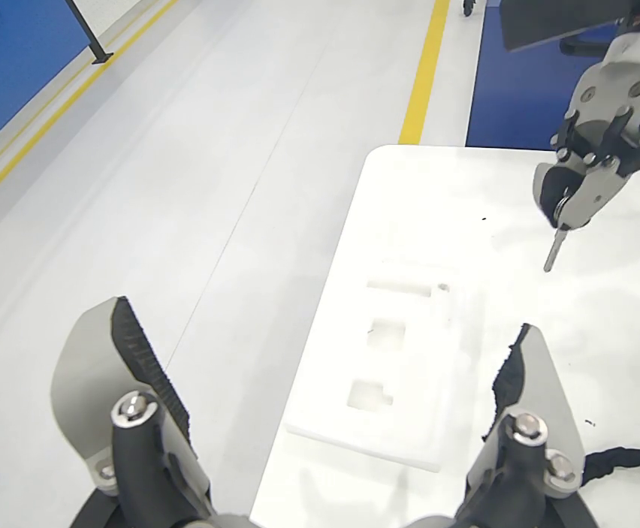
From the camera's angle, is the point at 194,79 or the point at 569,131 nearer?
the point at 569,131

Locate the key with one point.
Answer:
[553,255]

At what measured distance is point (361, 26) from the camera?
8.176 feet

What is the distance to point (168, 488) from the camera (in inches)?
2.66

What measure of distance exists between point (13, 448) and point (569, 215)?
169.2 centimetres

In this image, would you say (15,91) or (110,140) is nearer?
(110,140)

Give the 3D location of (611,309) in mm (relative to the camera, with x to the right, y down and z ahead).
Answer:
(419, 63, 482)

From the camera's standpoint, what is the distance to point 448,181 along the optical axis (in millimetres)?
695

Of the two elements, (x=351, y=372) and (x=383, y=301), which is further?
(x=383, y=301)

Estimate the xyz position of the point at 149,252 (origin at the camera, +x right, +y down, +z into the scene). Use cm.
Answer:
(-74.4, -4.8, 161.5)

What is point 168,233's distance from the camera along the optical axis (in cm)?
166.1

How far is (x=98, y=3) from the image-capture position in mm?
2976

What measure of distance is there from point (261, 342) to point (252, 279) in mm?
282

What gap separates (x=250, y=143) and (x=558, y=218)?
1.86 m

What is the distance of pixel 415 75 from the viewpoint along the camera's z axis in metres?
2.05

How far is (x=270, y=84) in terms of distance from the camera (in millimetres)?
2264

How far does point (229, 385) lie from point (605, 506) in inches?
41.28

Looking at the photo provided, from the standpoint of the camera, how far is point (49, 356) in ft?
4.54
